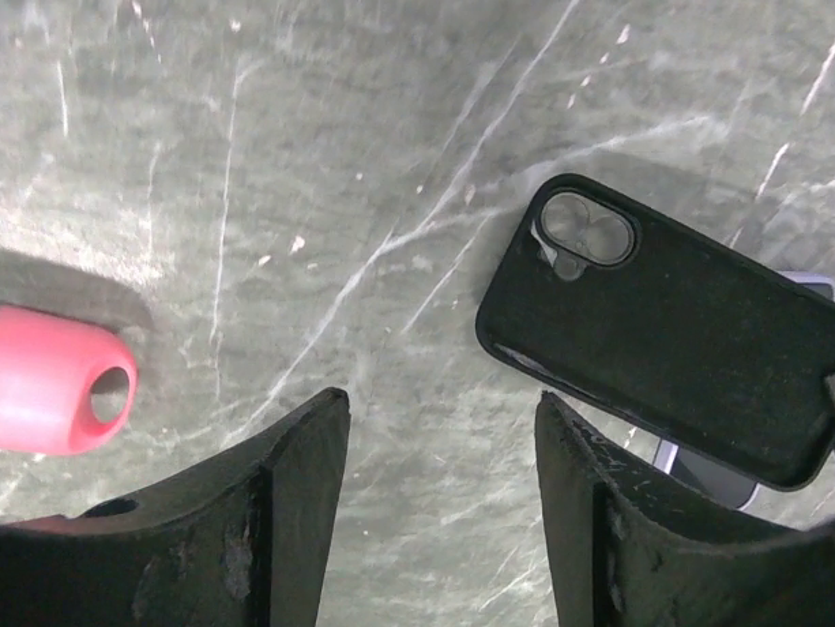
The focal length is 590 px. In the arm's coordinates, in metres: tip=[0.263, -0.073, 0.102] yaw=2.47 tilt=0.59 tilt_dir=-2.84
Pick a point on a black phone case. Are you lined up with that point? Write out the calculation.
Black phone case: pixel (684, 340)
Where the gripper would land: (366, 286)
Error right in the image ~ 0.123 m
Error up in the image ~ -0.024 m
Image right, in the arm's axes = (cos(yaw), sin(yaw)) = (cos(2.47), sin(2.47)) = (-0.783, 0.622)
Image up, in the arm's axes = (-sin(yaw), cos(yaw)) = (-0.622, -0.783)
Move = error right * image right + error up * image up = 0.123 * (-0.783, 0.622) + (-0.024) * (-0.622, -0.783) = (-0.081, 0.095) m
New position = tip + move = (0.263, -0.073) + (-0.081, 0.095) = (0.182, 0.022) m
Length of the move = sqrt((-0.081)**2 + 0.095**2) = 0.125 m
Lined up (within 0.02 m)? 0.125 >= 0.02, so no
